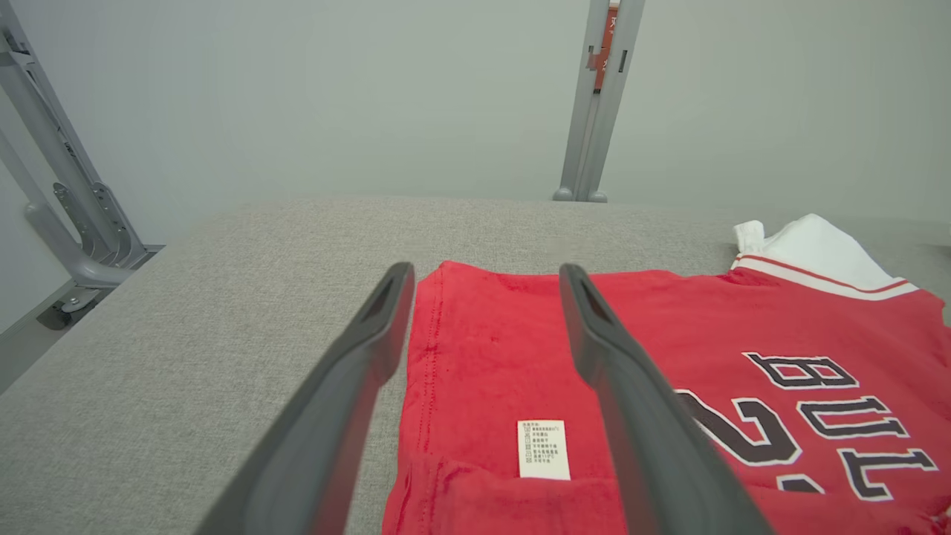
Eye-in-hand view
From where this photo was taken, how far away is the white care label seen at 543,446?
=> ~19.6 centimetres
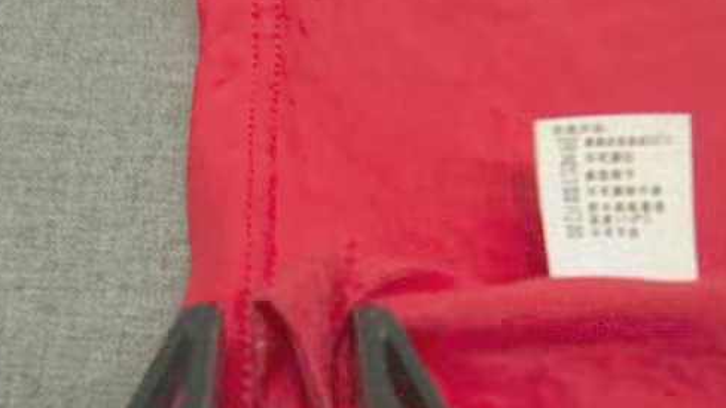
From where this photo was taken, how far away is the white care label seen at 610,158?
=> ~12.7 centimetres
